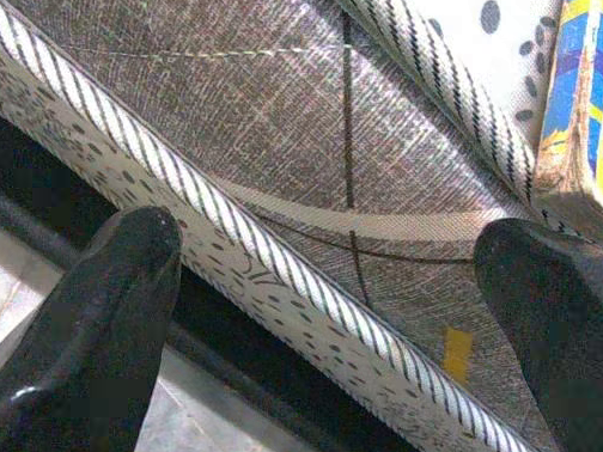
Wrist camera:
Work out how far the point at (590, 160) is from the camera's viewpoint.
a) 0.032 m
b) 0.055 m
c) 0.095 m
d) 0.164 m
c
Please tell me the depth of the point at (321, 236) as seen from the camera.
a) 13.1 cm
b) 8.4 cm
a
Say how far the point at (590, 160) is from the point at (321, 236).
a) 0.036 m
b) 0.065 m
b
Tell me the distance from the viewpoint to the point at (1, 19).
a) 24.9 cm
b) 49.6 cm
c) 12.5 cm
c
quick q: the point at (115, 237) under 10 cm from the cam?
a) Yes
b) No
a
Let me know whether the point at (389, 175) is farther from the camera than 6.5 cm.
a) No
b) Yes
b
